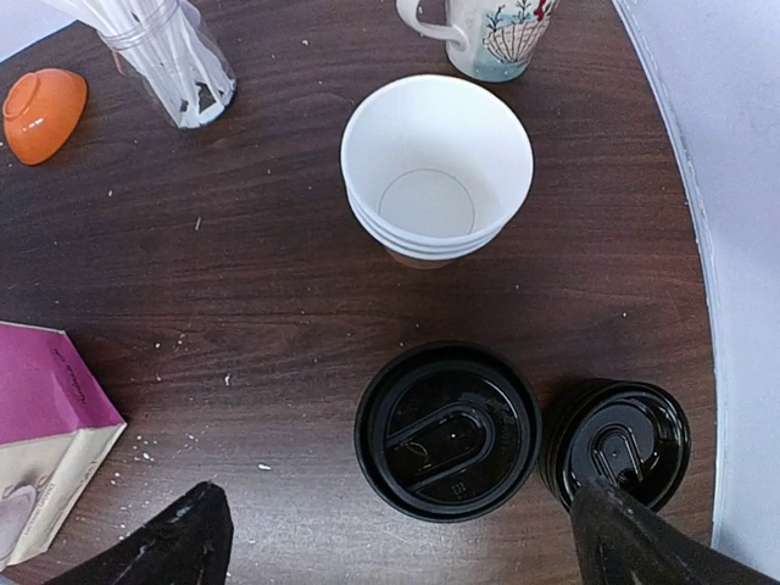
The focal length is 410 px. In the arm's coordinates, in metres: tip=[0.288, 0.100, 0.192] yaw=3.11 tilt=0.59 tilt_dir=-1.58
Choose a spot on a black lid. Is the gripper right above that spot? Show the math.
Black lid: at (447, 425)
Where the gripper would land: (404, 448)
Offset right in the image ≈ 0.019 m
Offset up in the image ≈ 0.010 m
Image right, in the arm's axes = (cos(yaw), sin(yaw)) = (cos(3.11), sin(3.11)) = (-1.000, 0.032)
Image up, in the arm's axes = (-sin(yaw), cos(yaw)) = (-0.032, -1.000)
Move = offset right × image right + offset up × image up = 0.019 × (-1.000, 0.032) + 0.010 × (-0.032, -1.000) = (-0.019, -0.009) m
Target = tip + move = (0.288, 0.100) + (-0.019, -0.009) = (0.269, 0.091) m
Length of the move = √((-0.019)² + (-0.009)²) = 0.021 m
Lined up (within 0.02 m)? 0.021 ≥ 0.02, so no
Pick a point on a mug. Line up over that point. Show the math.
Mug: at (491, 35)
Where the gripper would land: (404, 448)
Offset right in the image ≈ 0.070 m
Offset up in the image ≈ 0.262 m
Image right, in the arm's axes = (cos(yaw), sin(yaw)) = (cos(3.11), sin(3.11)) = (-1.000, 0.032)
Image up, in the arm's axes = (-sin(yaw), cos(yaw)) = (-0.032, -1.000)
Move = offset right × image right + offset up × image up = 0.070 × (-1.000, 0.032) + 0.262 × (-0.032, -1.000) = (-0.078, -0.260) m
Target = tip + move = (0.288, 0.100) + (-0.078, -0.260) = (0.210, -0.160) m
Length of the move = √((-0.078)² + (-0.260)²) = 0.271 m
Lined up before moving (within 0.02 m)? 0.271 ≥ 0.02, so no
